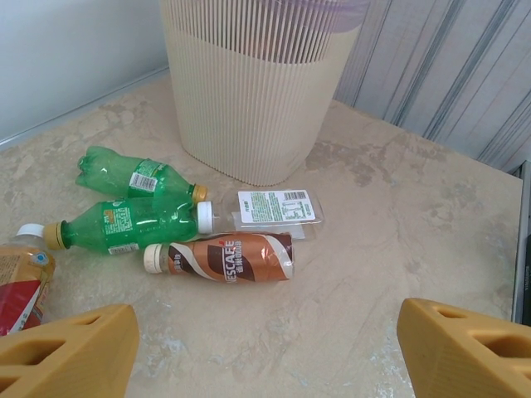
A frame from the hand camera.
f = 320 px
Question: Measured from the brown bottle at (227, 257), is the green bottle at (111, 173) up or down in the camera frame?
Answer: up

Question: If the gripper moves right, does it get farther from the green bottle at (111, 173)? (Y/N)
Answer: Y

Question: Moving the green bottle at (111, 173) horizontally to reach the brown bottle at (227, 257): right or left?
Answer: right

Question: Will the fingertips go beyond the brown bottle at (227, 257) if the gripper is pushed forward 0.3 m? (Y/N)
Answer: Y

